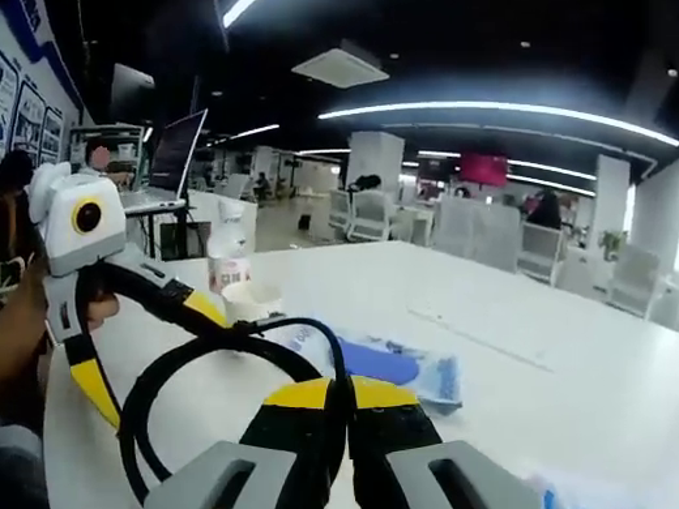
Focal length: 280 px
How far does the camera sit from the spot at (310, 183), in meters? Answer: 5.20
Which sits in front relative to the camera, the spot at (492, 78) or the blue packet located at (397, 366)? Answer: blue packet located at (397, 366)
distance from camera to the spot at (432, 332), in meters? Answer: 0.42
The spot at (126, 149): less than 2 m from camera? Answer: no
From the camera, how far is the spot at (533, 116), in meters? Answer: 3.27
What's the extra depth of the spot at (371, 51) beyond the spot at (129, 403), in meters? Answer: 2.57
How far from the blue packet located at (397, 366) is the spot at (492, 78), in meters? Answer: 3.76
